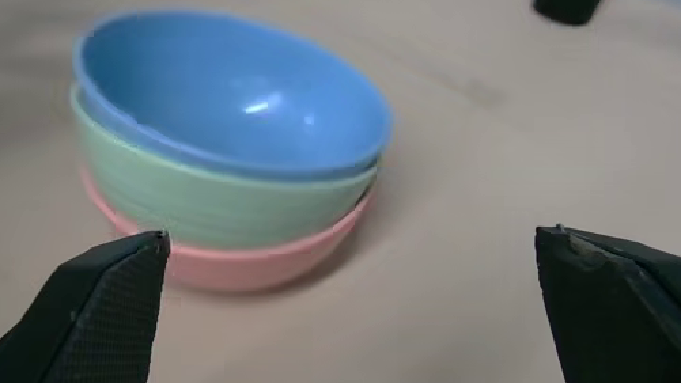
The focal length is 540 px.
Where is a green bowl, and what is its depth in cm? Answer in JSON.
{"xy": [203, 194], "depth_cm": 19.0}
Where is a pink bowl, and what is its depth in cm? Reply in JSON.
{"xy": [243, 264], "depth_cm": 20.7}
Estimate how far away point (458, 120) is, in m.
0.376
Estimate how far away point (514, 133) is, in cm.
37.3
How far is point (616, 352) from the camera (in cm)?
7.3
